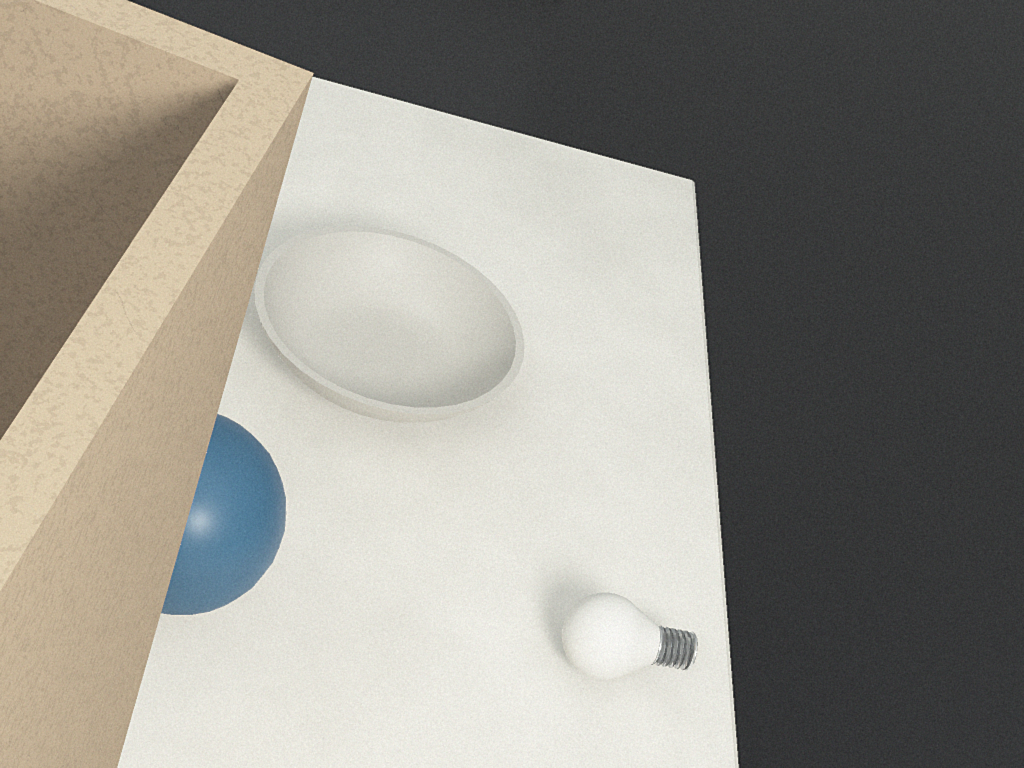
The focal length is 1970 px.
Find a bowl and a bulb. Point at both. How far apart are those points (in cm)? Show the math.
Bowl: pixel (388, 324), depth ~ 66.5 cm
Bulb: pixel (621, 638), depth ~ 56.5 cm
Gap across the image ~ 11.8 cm
Depth gap = 66.5 - 56.5 = 10.0 cm
Straight-line distance = sqrt(gap across the image**2 + depth gap**2) = sqrt(11.8**2 + 10.0**2) = 15.5 cm
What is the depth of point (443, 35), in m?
2.209
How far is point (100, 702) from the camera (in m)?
0.416
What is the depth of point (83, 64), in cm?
36.5
